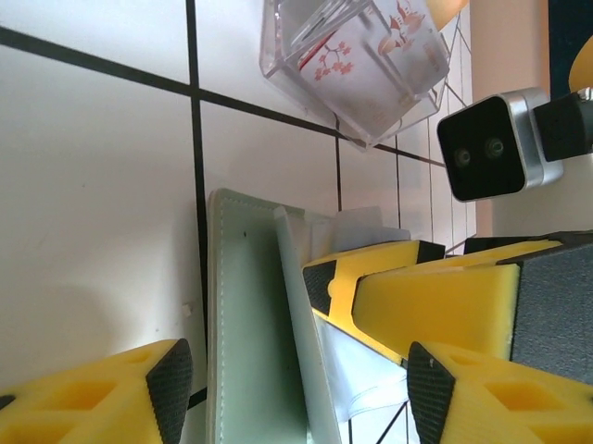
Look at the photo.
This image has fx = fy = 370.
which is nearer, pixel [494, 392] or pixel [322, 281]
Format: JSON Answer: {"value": "pixel [494, 392]"}
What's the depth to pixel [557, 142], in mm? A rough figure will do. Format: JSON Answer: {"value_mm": 143}
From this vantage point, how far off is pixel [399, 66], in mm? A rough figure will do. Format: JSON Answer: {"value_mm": 179}
